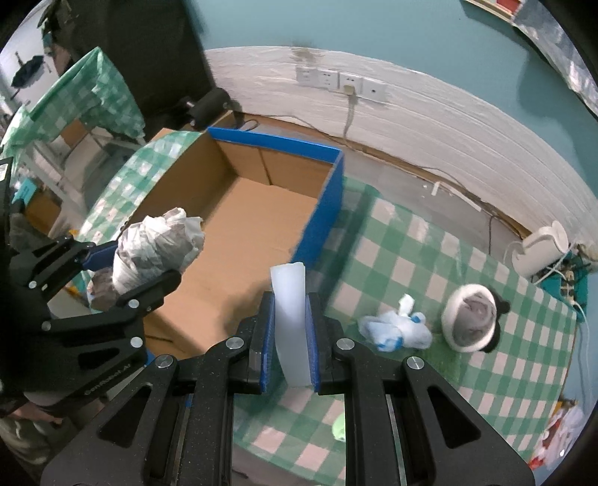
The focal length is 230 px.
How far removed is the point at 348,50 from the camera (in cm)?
52.1

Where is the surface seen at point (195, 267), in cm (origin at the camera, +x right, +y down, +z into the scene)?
(-14.5, 3.9, 33.3)

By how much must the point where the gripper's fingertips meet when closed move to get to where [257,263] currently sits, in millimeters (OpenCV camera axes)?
(-46, -6, 193)

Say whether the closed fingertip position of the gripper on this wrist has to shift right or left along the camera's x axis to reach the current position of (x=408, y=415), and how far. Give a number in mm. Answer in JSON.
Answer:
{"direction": "right", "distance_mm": 36}

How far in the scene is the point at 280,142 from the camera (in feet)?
0.92

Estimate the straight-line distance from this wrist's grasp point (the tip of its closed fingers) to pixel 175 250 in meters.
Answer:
0.09

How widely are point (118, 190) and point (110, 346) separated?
521 millimetres

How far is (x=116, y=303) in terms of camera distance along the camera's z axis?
108 mm

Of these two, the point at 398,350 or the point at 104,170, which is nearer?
the point at 398,350

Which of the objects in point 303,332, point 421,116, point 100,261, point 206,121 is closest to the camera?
point 303,332

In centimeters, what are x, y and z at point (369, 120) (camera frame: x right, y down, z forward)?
(29.3, -44.9, 73.0)

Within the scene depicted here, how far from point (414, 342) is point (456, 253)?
161 millimetres

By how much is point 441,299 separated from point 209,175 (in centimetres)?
41.6

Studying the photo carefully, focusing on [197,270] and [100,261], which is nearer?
[100,261]

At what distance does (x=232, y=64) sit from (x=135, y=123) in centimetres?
50.9

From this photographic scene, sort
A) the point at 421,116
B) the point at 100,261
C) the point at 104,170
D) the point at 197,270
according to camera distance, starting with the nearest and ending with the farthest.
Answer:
1. the point at 100,261
2. the point at 197,270
3. the point at 421,116
4. the point at 104,170

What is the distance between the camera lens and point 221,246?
34.4cm

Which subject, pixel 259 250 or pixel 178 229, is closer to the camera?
pixel 178 229

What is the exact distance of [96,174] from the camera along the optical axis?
3.708ft

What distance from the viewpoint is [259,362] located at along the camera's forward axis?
0.232 ft

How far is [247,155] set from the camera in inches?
13.32

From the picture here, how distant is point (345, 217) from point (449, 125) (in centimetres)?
59.2

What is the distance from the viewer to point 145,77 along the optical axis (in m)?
0.61

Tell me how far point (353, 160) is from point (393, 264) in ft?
2.22

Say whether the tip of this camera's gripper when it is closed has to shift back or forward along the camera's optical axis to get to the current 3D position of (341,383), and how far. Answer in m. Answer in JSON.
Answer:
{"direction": "back", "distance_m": 0.064}

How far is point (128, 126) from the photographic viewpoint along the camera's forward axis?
560 mm

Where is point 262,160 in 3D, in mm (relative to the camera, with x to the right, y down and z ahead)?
(-41, -123, 332)
